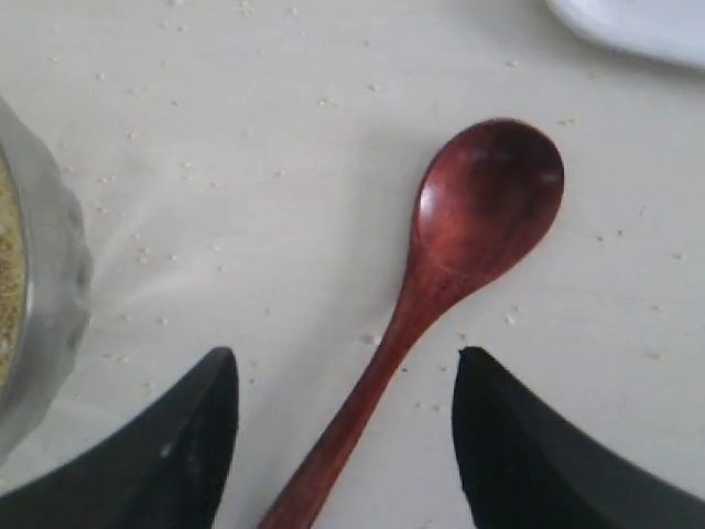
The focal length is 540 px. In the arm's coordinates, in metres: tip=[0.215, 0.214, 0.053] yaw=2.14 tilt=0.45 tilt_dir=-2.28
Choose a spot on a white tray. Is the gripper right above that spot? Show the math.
White tray: at (652, 28)
Going straight down, the gripper lands at: (369, 353)
Error right in the image ≈ 0.091 m
Error up in the image ≈ 0.108 m
Image right, in the arm's axes = (cos(yaw), sin(yaw)) = (cos(2.14), sin(2.14)) = (-0.539, 0.842)
Image up, in the arm's axes = (-sin(yaw), cos(yaw)) = (-0.842, -0.539)
Move = error right × image right + error up × image up = 0.091 × (-0.539, 0.842) + 0.108 × (-0.842, -0.539) = (-0.140, 0.018) m
Goal = tip + move = (0.215, 0.214) + (-0.140, 0.018) = (0.075, 0.232) m
Distance to move = √((-0.140)² + 0.018²) = 0.141 m
Lined up (within 0.02 m)? 0.141 ≥ 0.02, so no
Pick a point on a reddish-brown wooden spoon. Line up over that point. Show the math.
Reddish-brown wooden spoon: at (490, 193)
Going straight down, the gripper lands at: (369, 353)
Error right in the image ≈ 0.039 m
Error up in the image ≈ 0.051 m
Image right, in the arm's axes = (cos(yaw), sin(yaw)) = (cos(2.14), sin(2.14)) = (-0.539, 0.842)
Image up, in the arm's axes = (-sin(yaw), cos(yaw)) = (-0.842, -0.539)
Move = error right × image right + error up × image up = 0.039 × (-0.539, 0.842) + 0.051 × (-0.842, -0.539) = (-0.064, 0.005) m
Goal = tip + move = (0.215, 0.214) + (-0.064, 0.005) = (0.151, 0.219) m
Distance to move = √((-0.064)² + 0.005²) = 0.064 m
Lined up already (within 0.02 m)? 0.064 ≥ 0.02, so no
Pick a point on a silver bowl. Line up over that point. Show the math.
Silver bowl: at (57, 258)
Going straight down, the gripper lands at: (369, 353)
Error right in the image ≈ -0.075 m
Error up in the image ≈ 0.027 m
Image right, in the arm's axes = (cos(yaw), sin(yaw)) = (cos(2.14), sin(2.14)) = (-0.539, 0.842)
Image up, in the arm's axes = (-sin(yaw), cos(yaw)) = (-0.842, -0.539)
Move = error right × image right + error up × image up = -0.075 × (-0.539, 0.842) + 0.027 × (-0.842, -0.539) = (0.018, -0.078) m
Goal = tip + move = (0.215, 0.214) + (0.018, -0.078) = (0.233, 0.136) m
Distance to move = √(0.018² + (-0.078)²) = 0.080 m
Lined up already (within 0.02 m)? 0.080 ≥ 0.02, so no
